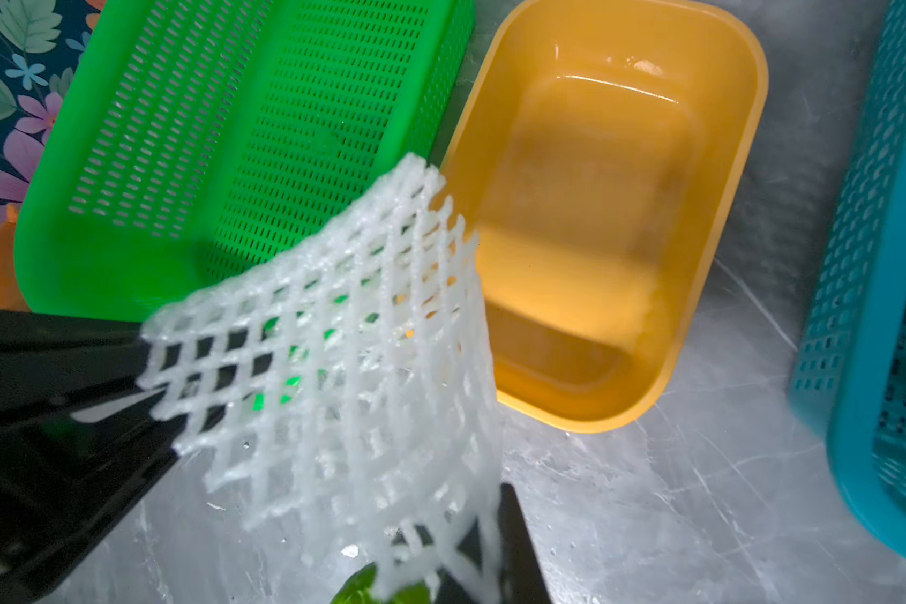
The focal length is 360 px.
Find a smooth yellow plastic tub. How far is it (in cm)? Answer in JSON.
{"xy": [599, 148], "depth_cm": 27.5}
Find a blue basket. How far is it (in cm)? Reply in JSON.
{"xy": [870, 423], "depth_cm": 13.6}
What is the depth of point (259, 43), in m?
0.341
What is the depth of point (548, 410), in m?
0.203
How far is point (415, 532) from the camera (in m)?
0.082
